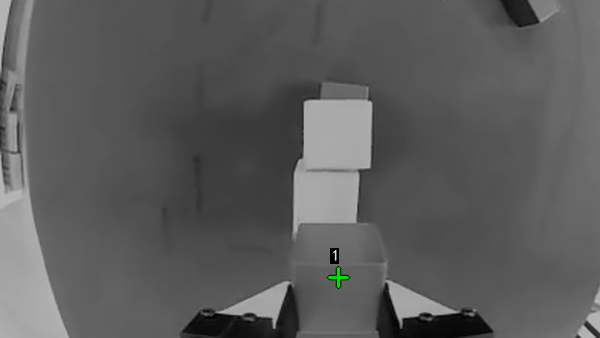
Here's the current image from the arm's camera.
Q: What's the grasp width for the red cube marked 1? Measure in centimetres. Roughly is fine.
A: 3
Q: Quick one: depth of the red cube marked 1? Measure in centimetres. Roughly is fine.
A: 10
